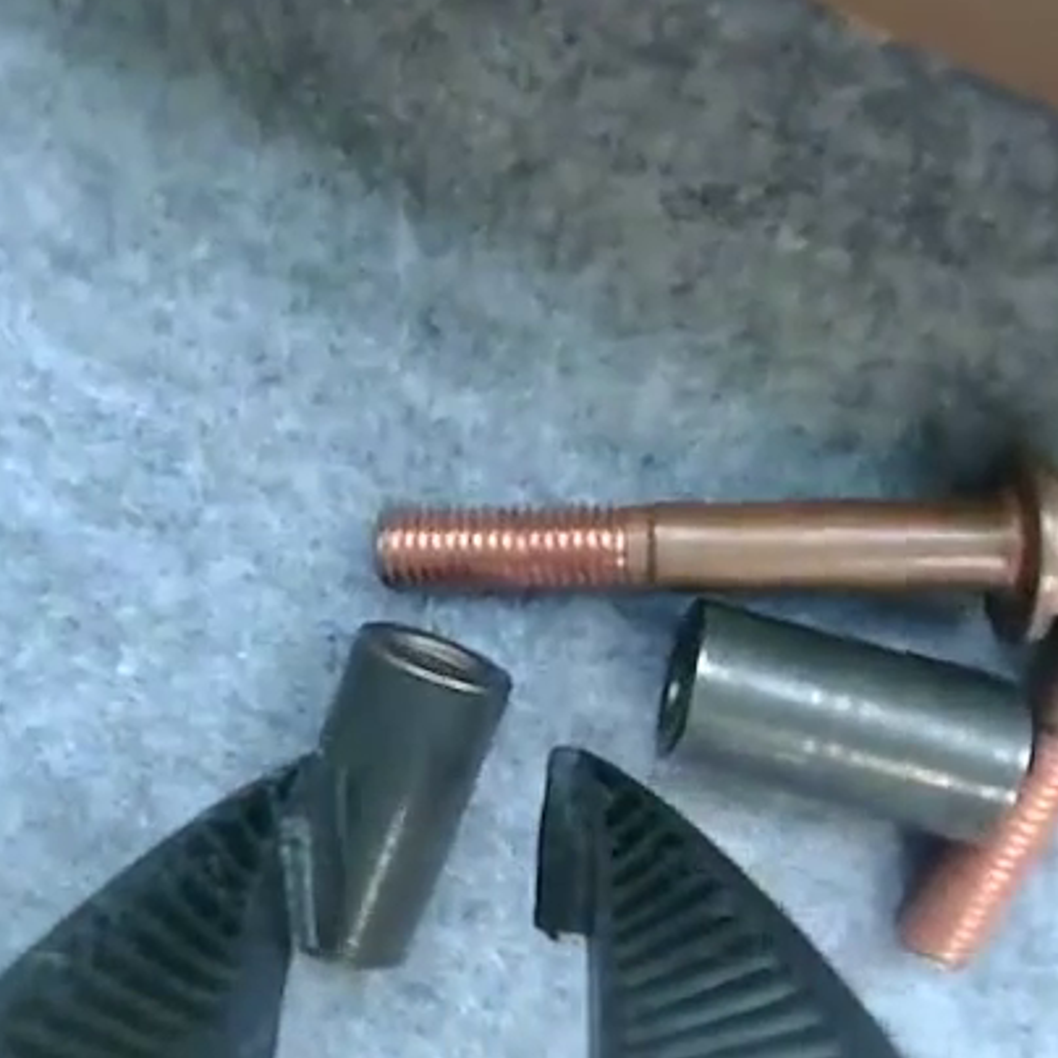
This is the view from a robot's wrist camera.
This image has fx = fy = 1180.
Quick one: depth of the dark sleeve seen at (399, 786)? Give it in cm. It's 11.7 cm away.
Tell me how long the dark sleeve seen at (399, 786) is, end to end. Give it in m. I make the dark sleeve seen at (399, 786) about 0.034 m.
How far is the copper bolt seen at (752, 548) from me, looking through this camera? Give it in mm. Depth: 123 mm.
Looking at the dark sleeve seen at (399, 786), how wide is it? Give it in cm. I'd put it at 1.6 cm.
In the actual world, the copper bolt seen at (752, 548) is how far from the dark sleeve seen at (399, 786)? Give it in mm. It comes to 44 mm.
